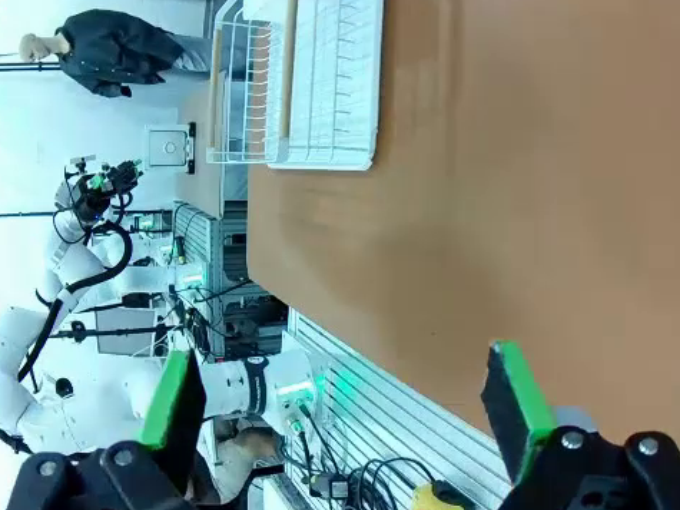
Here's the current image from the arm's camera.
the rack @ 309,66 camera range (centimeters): 87.9
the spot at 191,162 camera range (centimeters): 251.4
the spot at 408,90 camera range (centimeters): 62.3
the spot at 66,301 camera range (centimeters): 107.1
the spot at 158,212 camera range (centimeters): 343.8
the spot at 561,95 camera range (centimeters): 41.4
